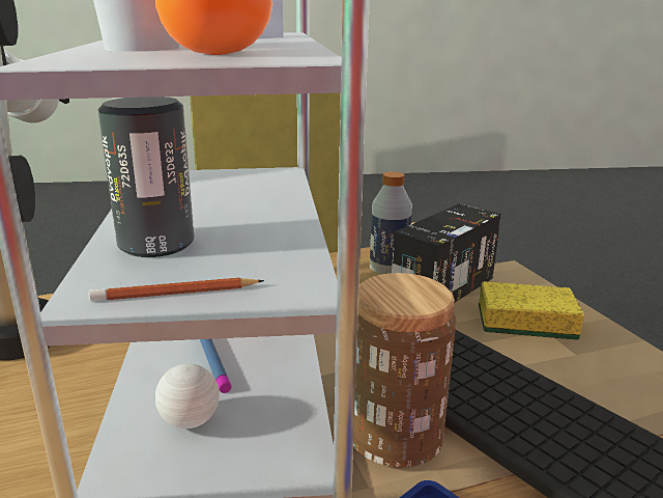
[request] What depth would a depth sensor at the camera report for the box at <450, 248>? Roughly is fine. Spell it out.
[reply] seven hundred thirty-two millimetres
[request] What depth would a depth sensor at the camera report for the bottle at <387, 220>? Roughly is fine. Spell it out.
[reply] eight hundred thirty-one millimetres
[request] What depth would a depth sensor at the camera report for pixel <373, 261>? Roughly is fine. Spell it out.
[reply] eight hundred sixty-nine millimetres
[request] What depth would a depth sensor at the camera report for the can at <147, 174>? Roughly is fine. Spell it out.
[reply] four hundred forty-six millimetres
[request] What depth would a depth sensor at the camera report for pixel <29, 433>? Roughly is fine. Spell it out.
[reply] five hundred thirty-two millimetres
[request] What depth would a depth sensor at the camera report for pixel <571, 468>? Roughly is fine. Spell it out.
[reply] four hundred ninety-one millimetres
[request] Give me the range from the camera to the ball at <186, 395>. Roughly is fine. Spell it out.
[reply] four hundred ninety-three millimetres
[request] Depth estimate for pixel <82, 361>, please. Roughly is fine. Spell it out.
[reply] six hundred forty-two millimetres
